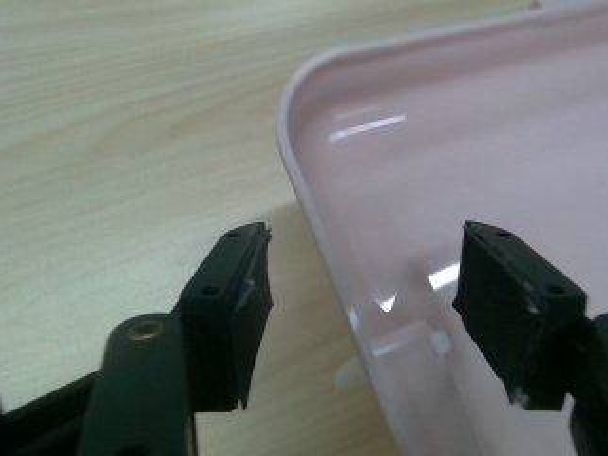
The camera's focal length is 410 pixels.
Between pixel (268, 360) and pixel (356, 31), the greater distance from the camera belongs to pixel (356, 31).
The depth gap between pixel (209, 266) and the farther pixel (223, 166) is 12.2 centimetres.
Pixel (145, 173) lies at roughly 19.6 centimetres from the camera.
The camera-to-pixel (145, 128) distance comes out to 20.0 centimetres.
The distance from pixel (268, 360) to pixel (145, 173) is 10.3 centimetres.
